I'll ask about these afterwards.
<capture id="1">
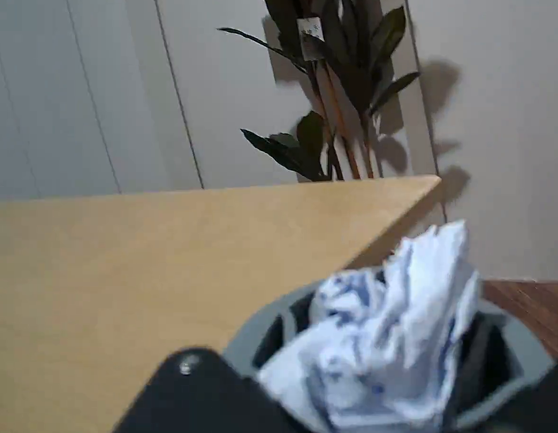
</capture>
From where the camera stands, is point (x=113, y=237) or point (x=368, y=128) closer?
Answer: point (x=113, y=237)
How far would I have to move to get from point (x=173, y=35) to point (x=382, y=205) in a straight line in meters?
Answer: 2.15
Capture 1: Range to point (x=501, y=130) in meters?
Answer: 1.43
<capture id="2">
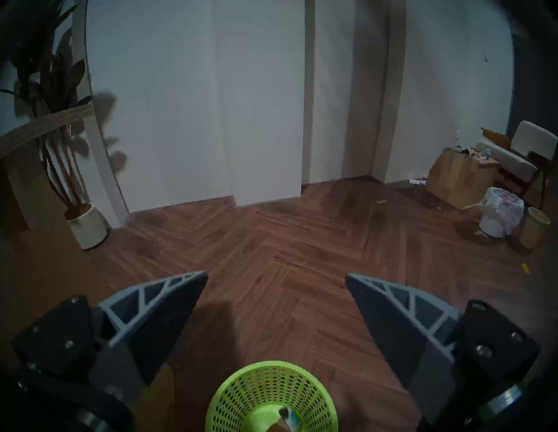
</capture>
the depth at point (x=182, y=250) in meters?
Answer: 1.12
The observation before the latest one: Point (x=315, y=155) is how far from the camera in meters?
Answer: 1.36
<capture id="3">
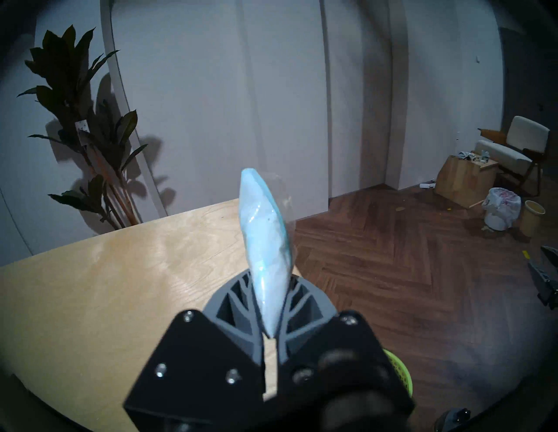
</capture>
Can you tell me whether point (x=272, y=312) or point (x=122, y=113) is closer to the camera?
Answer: point (x=272, y=312)
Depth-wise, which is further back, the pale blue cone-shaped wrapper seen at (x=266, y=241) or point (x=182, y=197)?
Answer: point (x=182, y=197)
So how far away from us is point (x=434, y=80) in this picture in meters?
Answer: 1.60
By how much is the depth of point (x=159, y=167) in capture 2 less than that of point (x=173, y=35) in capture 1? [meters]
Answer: 0.85
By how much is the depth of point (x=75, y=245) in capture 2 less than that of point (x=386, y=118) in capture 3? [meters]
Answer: 1.53
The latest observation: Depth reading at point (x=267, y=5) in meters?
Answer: 1.04
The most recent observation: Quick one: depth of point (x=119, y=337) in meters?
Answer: 0.22
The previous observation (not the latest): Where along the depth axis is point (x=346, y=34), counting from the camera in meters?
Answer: 1.30
